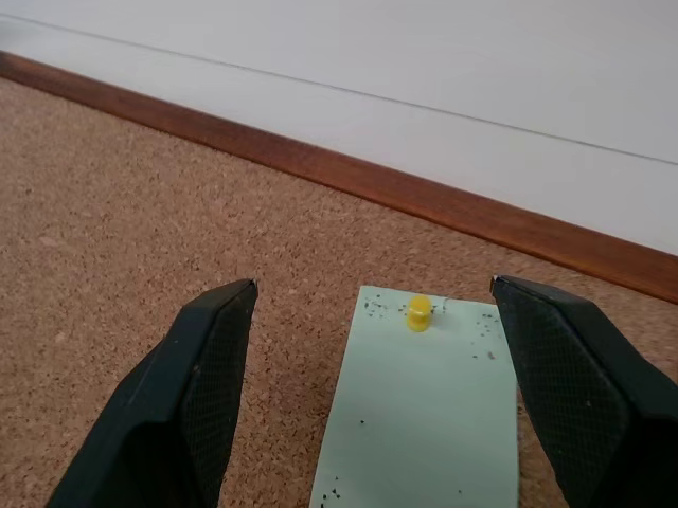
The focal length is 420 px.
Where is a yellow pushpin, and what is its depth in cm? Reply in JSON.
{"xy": [420, 304], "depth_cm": 12.5}
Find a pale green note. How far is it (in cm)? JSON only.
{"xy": [420, 433], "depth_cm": 11.3}
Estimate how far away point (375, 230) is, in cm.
15.4
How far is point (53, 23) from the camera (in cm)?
30.2
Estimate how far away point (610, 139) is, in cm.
18.9
